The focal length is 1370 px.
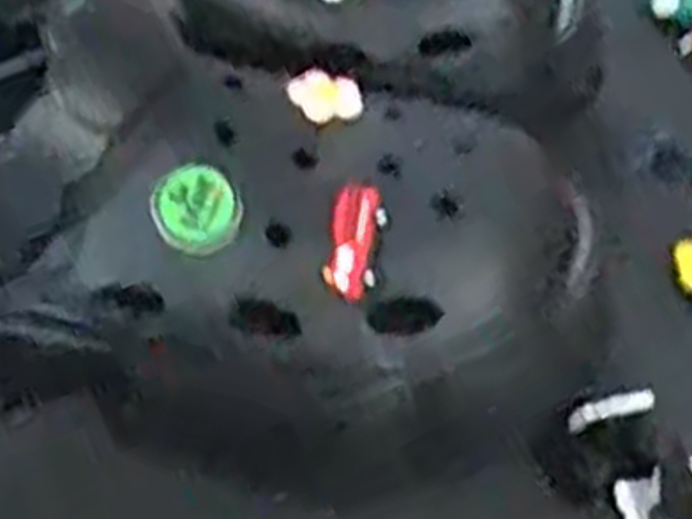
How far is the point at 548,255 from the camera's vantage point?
1.393 feet

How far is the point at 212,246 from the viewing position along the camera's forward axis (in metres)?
0.412

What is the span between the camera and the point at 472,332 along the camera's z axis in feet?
1.347

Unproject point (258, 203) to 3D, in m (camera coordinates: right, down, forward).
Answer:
(-0.027, -0.017, 0.413)

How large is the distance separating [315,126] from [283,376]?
8.0 centimetres

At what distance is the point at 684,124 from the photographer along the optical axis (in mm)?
529

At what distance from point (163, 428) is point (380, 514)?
0.242 ft

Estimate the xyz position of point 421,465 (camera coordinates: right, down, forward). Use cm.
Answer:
(2.3, 6.2, 42.4)

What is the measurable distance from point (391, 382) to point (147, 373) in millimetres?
78

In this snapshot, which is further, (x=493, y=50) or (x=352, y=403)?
(x=493, y=50)

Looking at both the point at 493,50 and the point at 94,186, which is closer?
the point at 94,186

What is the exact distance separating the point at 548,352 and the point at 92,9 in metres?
0.174

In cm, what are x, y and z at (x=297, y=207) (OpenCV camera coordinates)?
(-1.5, -1.6, 41.2)

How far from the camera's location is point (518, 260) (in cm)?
41.8

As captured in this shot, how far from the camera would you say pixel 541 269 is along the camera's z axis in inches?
16.60

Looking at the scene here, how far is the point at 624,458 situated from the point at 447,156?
10.7 centimetres

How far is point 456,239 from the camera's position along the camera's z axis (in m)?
0.416

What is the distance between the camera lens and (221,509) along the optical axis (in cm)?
43.5

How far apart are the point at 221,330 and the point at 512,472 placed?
99mm

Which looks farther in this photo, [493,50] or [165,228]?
[493,50]

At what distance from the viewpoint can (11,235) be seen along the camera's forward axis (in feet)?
1.343
